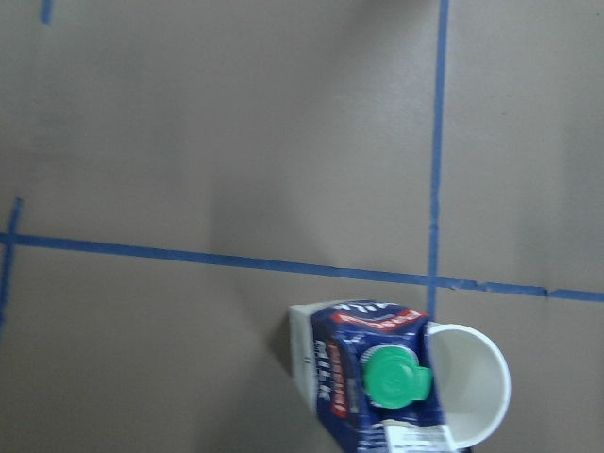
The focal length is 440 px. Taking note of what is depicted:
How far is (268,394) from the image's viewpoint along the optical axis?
414 millimetres

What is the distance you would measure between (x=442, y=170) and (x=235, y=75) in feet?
0.762

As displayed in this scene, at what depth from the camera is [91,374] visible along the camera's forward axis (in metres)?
0.394

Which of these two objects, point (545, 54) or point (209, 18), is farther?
point (545, 54)

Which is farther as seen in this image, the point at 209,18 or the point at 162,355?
the point at 209,18

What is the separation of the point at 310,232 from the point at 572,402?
326 mm

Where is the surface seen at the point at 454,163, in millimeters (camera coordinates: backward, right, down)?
(-460, 160, -68)

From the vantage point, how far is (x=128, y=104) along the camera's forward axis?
1.379 ft

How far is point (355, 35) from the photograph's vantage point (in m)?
0.458

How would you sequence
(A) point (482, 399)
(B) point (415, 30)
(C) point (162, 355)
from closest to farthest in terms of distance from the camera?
(A) point (482, 399) → (C) point (162, 355) → (B) point (415, 30)

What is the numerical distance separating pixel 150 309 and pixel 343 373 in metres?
0.216

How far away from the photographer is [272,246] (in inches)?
16.82

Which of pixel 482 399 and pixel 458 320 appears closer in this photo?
pixel 482 399

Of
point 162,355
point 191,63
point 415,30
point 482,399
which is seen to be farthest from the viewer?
point 415,30

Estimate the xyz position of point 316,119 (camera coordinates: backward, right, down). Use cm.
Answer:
(-44.5, 1.5, -11.1)

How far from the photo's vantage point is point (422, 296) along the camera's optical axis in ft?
1.451

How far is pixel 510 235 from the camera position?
0.461 m

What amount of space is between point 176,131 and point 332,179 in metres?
0.159

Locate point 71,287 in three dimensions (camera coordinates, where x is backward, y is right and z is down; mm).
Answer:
(-399, -210, 54)

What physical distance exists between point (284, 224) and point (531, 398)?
310 mm

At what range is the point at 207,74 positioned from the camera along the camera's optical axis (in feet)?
1.421

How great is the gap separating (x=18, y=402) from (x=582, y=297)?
561mm

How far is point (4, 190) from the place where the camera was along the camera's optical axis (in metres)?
0.398
